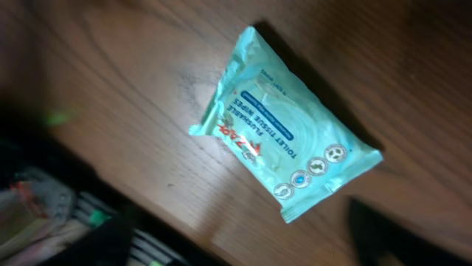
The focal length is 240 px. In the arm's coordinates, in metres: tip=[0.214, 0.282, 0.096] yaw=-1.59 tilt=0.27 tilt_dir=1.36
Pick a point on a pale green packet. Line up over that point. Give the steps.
Pale green packet: at (300, 151)
Spot straight below the gripper: (265, 141)
Offset right in the image ≈ 0.025 m
Offset up in the image ≈ -0.007 m
Image right, in the arm's axes = (cos(yaw), sin(yaw)) = (cos(-1.59), sin(-1.59)) = (-0.019, -1.000)
Image up, in the arm's axes = (-sin(yaw), cos(yaw)) = (1.000, -0.019)
Move = offset right × image right + offset up × image up = 0.025 × (-0.019, -1.000) + (-0.007) × (1.000, -0.019) = (-0.007, -0.025) m
Goal = tip + move = (0.214, 0.282) + (-0.007, -0.025) = (0.207, 0.257) m
Distance to move = √((-0.007)² + (-0.025)²) = 0.026 m
Lined up before moving (within 0.02 m)? 0.026 ≥ 0.02, so no
